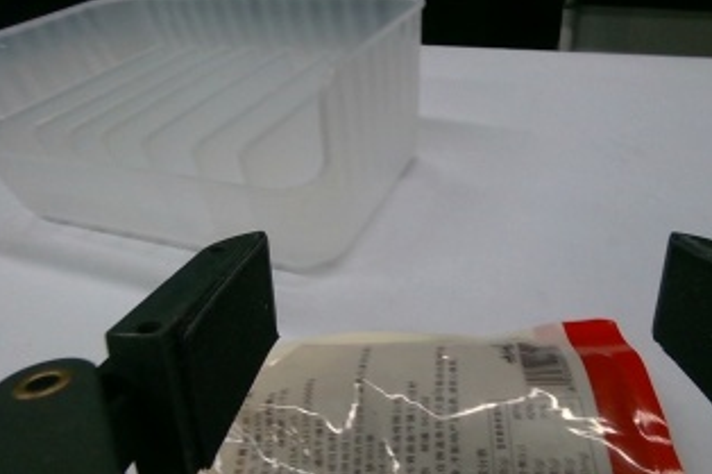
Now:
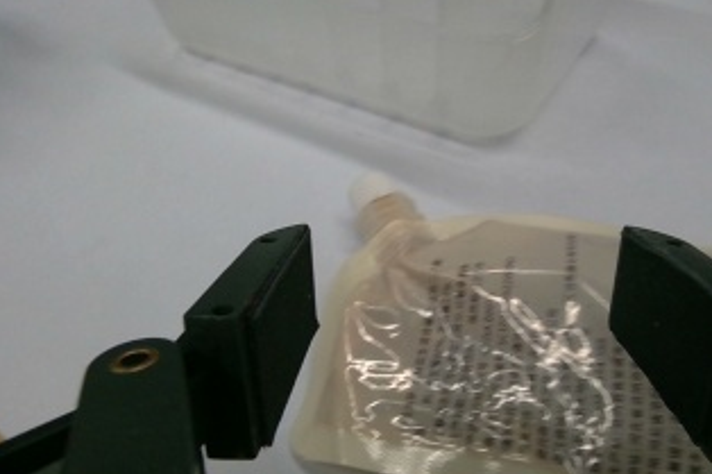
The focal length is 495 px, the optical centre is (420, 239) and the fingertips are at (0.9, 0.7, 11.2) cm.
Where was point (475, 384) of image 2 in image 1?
out of view
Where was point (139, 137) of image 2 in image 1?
out of view
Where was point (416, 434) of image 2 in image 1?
out of view
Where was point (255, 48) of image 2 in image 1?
[103, 212]
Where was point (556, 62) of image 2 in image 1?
[365, 192]
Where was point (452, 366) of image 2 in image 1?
out of view
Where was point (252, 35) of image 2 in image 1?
[98, 201]
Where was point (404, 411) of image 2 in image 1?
out of view
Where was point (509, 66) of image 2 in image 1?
[310, 208]
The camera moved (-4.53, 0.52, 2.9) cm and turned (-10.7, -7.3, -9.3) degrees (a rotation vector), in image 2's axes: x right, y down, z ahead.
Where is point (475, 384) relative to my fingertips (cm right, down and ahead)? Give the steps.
Same point in image 1: out of view, so can't triangulate
Depth by eye ≈ 12.9 cm
Right of the camera = (x - centre x) · depth / focal length = (475 - 420) · 12.9 / 495 = 1.4 cm
Down from the camera = (y - centre y) · depth / focal length = (384 - 239) · 12.9 / 495 = 3.8 cm
Offset = (right, down, depth) - fingertips = (1.4, 3.8, 12.9) - (0.9, 0.7, 11.2) = (0.5, 3.1, 1.7) cm
Between the fingers? no
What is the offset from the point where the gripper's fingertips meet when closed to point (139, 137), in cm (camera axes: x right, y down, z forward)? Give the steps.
Same point in image 1: out of view, so can't triangulate
Depth by eye ≈ 22.9 cm
Right of the camera = (x - centre x) · depth / focal length = (139 - 420) · 22.9 / 495 = -13.0 cm
Down from the camera = (y - centre y) · depth / focal length = (137 - 239) · 22.9 / 495 = -4.7 cm
Offset = (right, down, depth) - fingertips = (-13.0, -4.7, 22.9) - (0.9, 0.7, 11.2) = (-13.9, -5.4, 11.7) cm
Between the fingers? no
